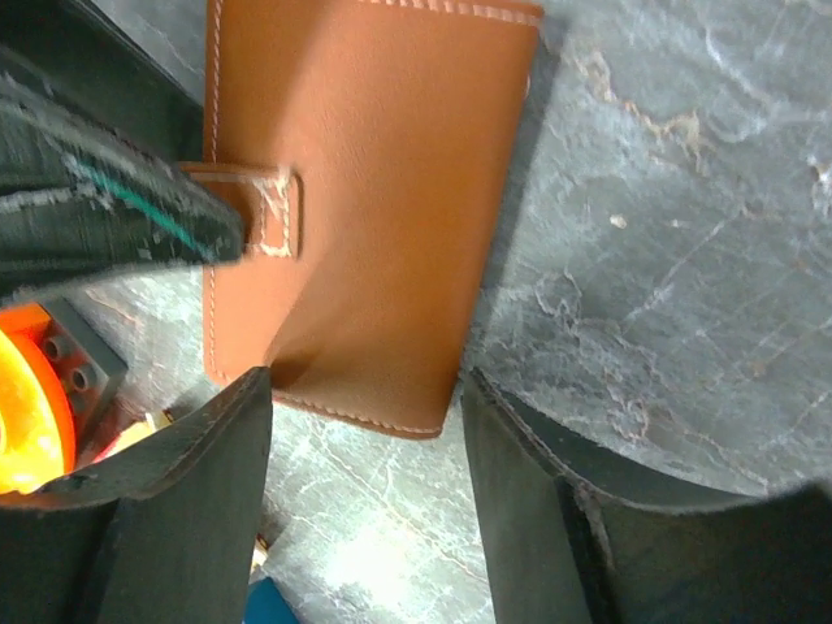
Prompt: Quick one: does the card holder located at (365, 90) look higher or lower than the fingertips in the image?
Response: higher

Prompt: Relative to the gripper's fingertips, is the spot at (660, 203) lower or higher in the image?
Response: higher

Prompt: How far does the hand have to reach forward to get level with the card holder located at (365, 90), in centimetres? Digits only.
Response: 3.7

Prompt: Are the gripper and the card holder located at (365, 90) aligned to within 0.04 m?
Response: nope

